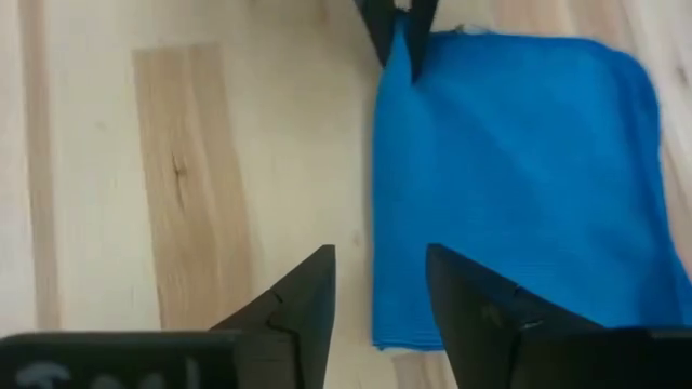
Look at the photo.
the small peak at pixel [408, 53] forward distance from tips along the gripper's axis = 7.9 centimeters
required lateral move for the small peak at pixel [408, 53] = right
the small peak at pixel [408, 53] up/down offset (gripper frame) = up by 6.1 centimeters
